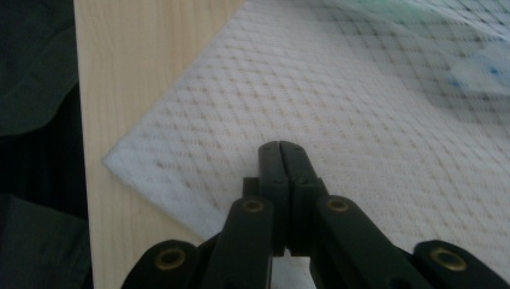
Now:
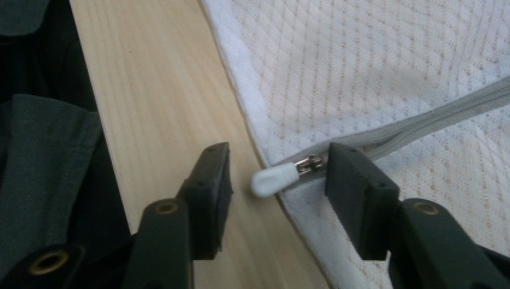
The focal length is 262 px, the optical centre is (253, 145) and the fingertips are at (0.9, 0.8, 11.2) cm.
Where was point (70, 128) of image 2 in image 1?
[65, 244]
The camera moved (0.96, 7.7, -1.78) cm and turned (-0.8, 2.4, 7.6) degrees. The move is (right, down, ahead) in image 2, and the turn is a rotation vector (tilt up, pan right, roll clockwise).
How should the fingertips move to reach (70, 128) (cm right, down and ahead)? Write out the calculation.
Match in image 1: (65, 244)
Lens distortion: small
Corrected for the turn = (65, 244) rotated by (0.8, -2.4, -7.6) degrees = (64, 268)
Parallax in y = 268 - 128 = 140 px
Pixels from centre = 268 - 145 = 123 px
Depth = (focal length × move down - pixels from centre × move ahead) / parallax = (262 × 7.7 - 123 × (-1.78)) / 140 = (2017.4 - (-218.94)) / 140 = 2236.34 / 140 = 16.0 cm
Right of the camera = (x - centre x) × depth / focal length = (70 - 253) × 16.0 / 262 = -11.2 cm
Down from the camera = (y - centre y) × depth / focal length = (128 - 145) × 16.0 / 262 = -1.0 cm
From the fingertips = (right, down, depth) - fingertips = (-11.2, -1.0, 16.0) - (0.9, 0.8, 11.2) = (-12.1, -1.8, 4.8) cm
Between the fingers? no
